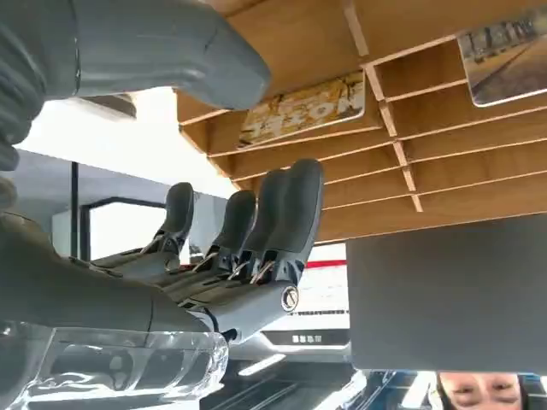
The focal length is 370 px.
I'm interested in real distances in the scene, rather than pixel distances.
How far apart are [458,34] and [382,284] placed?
8.71 inches

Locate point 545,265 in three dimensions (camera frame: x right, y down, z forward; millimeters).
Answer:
(205, 45, 279)

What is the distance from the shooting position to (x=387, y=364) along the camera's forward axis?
0.30 m

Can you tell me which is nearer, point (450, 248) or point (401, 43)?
point (401, 43)

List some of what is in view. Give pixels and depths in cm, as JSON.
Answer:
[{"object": "yellow card", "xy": [302, 110], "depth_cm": 16.0}]

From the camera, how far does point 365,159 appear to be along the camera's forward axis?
0.759ft

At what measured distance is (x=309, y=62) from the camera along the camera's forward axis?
6.59 inches

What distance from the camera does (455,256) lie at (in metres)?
0.30

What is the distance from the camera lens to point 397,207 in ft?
0.88

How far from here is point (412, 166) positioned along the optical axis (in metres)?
0.24

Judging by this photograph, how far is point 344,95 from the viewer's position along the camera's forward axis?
154 millimetres

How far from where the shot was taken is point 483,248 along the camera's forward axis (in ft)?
0.97

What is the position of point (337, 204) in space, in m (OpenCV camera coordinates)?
(0.044, 0.000, 0.260)

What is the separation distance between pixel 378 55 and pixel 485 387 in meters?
0.74

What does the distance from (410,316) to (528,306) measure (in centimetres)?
8.4

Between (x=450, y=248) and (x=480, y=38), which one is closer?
(x=480, y=38)

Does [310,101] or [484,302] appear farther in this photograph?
[484,302]
